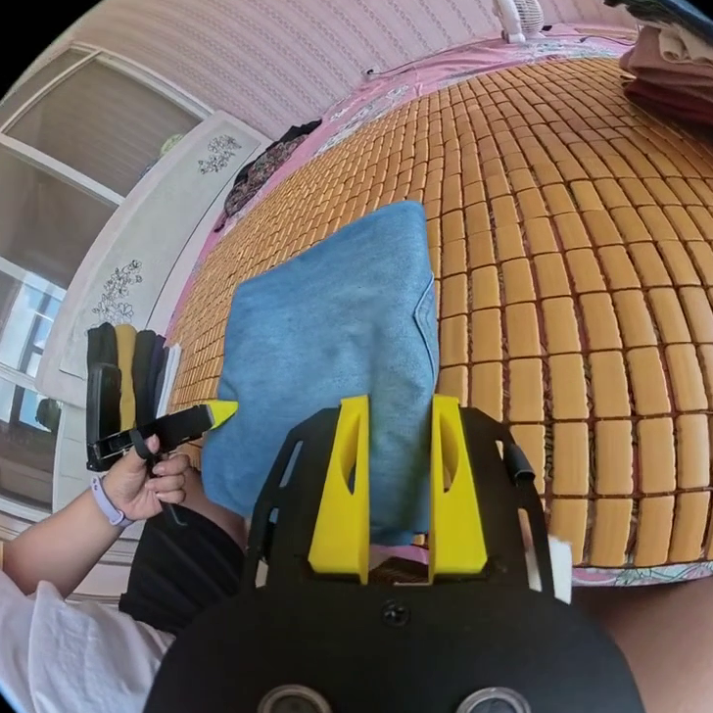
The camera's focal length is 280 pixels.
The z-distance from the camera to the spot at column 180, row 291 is 1.106 m.
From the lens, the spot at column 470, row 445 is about 0.083 m away.
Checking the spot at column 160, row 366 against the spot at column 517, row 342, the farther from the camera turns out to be the spot at column 160, row 366.
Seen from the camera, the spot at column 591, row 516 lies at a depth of 0.081 m.
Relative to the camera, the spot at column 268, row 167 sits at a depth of 0.975 m.
